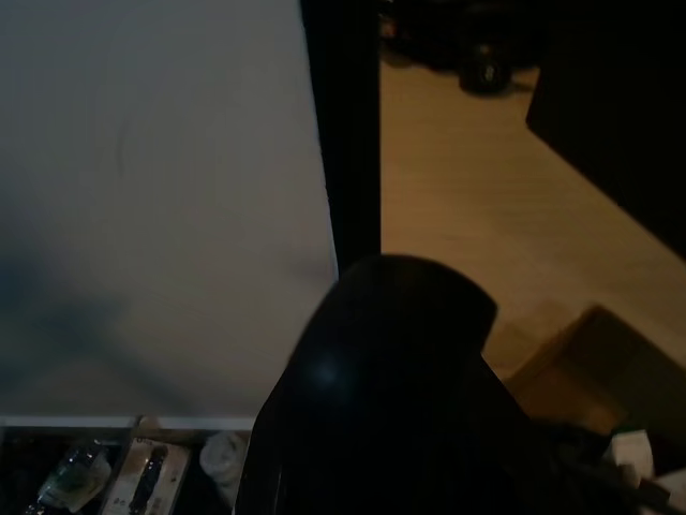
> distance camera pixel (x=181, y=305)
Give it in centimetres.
36.1
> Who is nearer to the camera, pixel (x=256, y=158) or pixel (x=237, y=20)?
pixel (x=237, y=20)
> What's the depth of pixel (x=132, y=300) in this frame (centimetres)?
35.7
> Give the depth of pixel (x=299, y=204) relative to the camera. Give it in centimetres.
27.1
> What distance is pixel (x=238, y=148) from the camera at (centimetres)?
23.6
